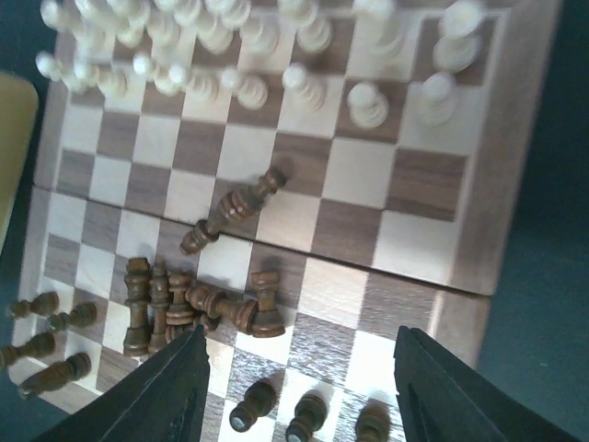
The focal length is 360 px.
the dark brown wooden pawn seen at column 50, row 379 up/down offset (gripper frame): 103 mm down
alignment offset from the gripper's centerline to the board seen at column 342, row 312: 21 mm right, 43 mm down
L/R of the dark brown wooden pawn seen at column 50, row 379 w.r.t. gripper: left
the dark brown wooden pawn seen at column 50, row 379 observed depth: 209 mm
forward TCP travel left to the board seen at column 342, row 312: 66 mm
